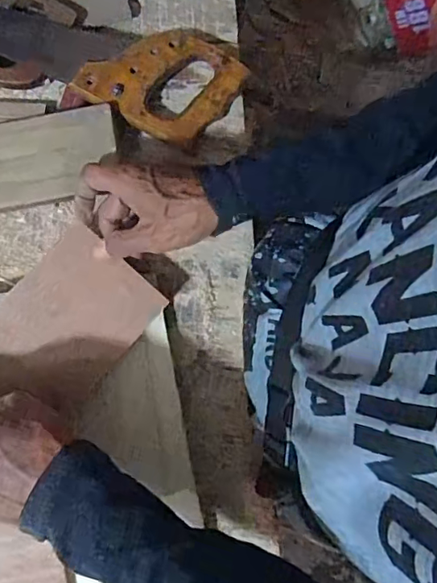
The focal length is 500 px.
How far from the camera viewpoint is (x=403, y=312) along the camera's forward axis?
0.257m

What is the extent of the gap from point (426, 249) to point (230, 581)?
217mm

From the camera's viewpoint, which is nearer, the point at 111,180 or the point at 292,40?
the point at 111,180

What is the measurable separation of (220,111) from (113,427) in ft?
0.987

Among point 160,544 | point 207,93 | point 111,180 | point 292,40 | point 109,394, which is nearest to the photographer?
point 160,544

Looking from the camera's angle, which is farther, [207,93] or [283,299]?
[207,93]

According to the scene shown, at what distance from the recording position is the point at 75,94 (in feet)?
1.430

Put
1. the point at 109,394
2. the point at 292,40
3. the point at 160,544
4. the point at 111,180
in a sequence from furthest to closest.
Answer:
the point at 292,40 > the point at 109,394 > the point at 111,180 > the point at 160,544

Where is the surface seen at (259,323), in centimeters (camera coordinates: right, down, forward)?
(3.0, 2.3, 42.3)

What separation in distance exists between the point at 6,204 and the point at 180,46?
227mm

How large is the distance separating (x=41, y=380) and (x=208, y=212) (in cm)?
19.0

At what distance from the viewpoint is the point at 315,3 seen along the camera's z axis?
4.557 ft

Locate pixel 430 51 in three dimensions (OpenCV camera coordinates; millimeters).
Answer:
(573, -662, 1375)

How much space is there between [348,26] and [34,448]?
1.439m

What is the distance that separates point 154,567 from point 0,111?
0.396m

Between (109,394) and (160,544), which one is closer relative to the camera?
(160,544)

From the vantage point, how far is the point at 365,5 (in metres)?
1.379

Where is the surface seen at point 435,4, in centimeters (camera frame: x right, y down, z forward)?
(57.8, -77.5, 133.4)

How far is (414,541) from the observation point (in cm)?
24.2

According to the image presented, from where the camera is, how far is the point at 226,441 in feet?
1.477

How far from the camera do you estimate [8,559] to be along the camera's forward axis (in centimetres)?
39.3

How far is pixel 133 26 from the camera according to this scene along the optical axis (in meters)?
0.488

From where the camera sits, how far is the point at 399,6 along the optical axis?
133.2cm
